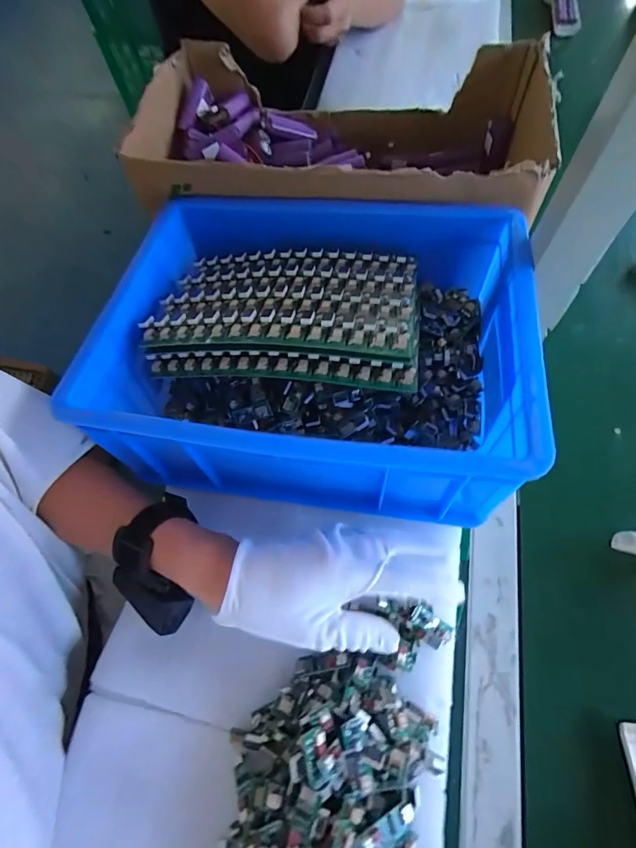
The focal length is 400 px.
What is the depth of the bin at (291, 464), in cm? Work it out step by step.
Opposite edges: (51, 398), (550, 417)
True span ≈ 44.9 cm
Span in pixels = √((550 - 51)² + (417 - 398)²) = 499 px
Distance from the camera = focal length × true span / span in pixels = 400 × 44.9 / 499 = 36.0 cm
